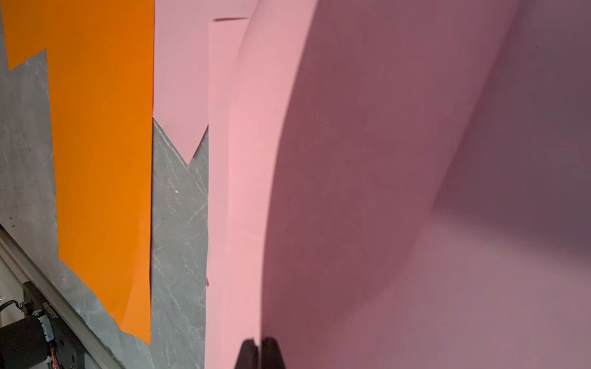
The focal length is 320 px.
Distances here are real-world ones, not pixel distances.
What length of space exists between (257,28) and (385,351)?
171 mm

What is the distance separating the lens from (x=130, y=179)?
0.27m

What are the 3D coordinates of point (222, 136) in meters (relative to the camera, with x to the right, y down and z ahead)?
(-0.049, -0.029, 0.205)

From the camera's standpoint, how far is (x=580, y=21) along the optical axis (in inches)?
4.45

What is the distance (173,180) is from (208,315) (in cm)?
9.8

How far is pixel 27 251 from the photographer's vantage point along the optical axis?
47.6 cm

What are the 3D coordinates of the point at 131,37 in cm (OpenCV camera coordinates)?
(-13.4, -11.2, 24.4)

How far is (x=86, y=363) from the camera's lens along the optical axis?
1.282ft

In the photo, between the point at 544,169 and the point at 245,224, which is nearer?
the point at 544,169

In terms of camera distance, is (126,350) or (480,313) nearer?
(480,313)

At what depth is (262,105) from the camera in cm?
18.3

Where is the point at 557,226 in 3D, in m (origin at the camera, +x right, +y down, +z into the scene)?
(0.090, 0.013, 0.125)

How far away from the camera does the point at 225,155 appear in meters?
0.21

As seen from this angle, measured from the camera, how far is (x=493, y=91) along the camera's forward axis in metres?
0.13

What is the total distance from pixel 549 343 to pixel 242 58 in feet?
0.60

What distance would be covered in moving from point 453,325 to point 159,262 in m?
0.22

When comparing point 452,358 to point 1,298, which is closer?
point 452,358

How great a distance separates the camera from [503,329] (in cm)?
13.8

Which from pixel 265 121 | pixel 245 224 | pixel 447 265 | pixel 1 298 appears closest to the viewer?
pixel 447 265

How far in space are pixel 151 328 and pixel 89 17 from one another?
274mm

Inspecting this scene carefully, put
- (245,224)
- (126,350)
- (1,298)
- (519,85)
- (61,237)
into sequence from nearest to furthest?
(519,85) < (245,224) < (126,350) < (61,237) < (1,298)

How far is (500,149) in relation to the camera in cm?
12.9
